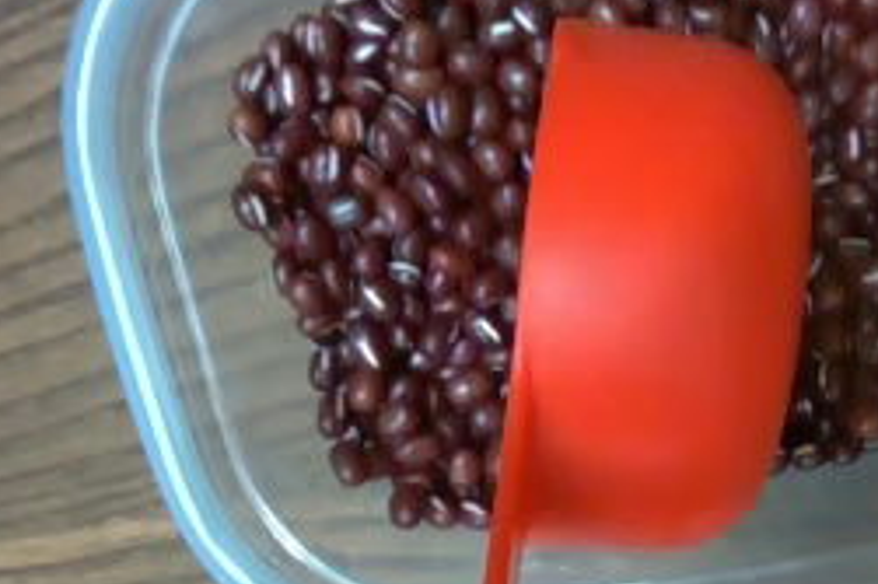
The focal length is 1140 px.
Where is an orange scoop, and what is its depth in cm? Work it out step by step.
Pixel: (666, 225)
Opposite edges: (512, 384), (783, 418)
Apparent size = √((783 - 512)² + (418 - 384)²) = 273 px
Real size ≈ 3.0 cm
Distance = focal length × real size / apparent size = 1140 × 3.0 / 273 = 12.5 cm
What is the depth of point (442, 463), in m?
0.182
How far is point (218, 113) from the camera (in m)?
0.168
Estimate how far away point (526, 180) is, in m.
0.167
